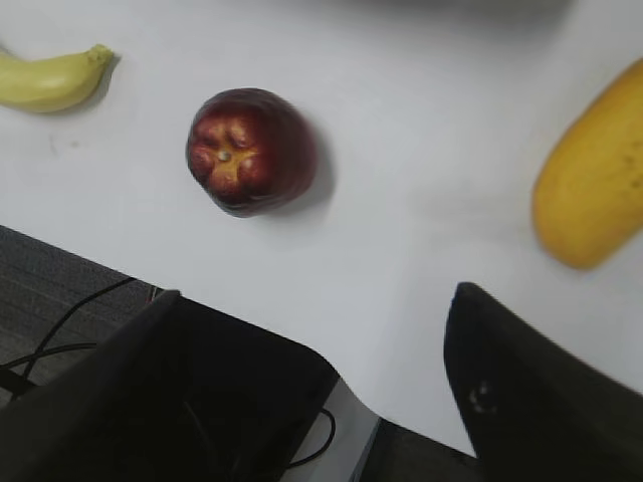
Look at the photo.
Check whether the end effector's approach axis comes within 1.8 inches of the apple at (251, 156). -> yes
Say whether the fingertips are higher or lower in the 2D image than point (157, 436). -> higher
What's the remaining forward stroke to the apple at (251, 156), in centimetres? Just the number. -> 13.9
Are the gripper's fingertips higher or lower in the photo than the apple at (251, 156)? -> lower
